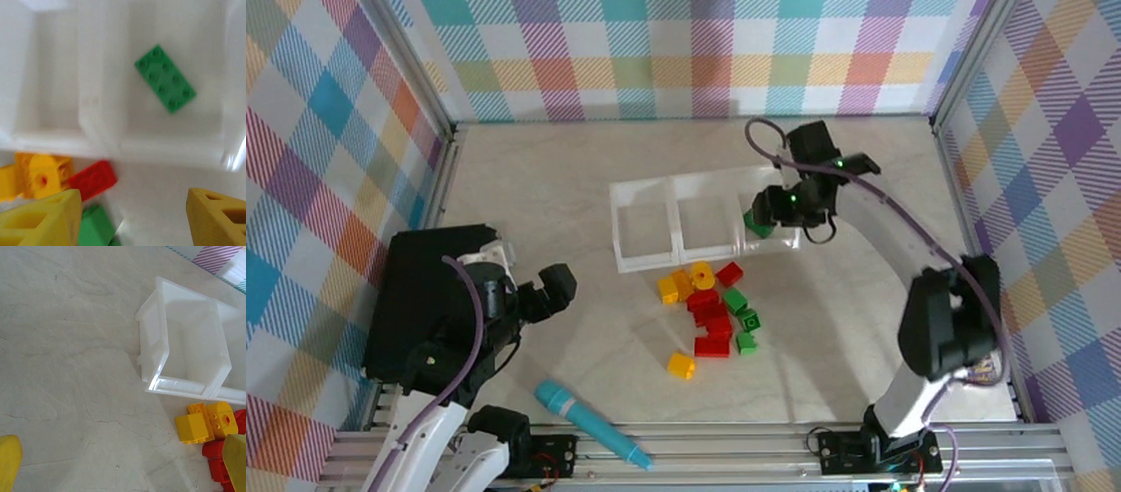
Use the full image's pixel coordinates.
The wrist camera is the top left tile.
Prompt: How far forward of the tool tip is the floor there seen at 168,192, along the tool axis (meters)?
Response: About 0.100 meters along the axis.

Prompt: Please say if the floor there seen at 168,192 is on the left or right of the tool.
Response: Pretty sure it's right.

